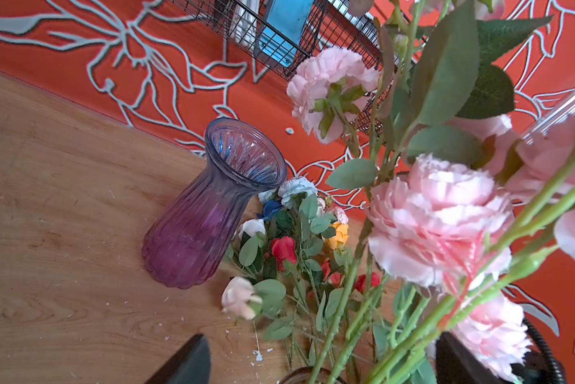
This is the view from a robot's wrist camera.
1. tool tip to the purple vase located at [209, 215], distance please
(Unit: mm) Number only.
270
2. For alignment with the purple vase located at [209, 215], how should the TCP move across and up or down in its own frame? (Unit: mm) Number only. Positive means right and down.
(-128, 87)
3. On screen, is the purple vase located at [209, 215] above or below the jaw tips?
above
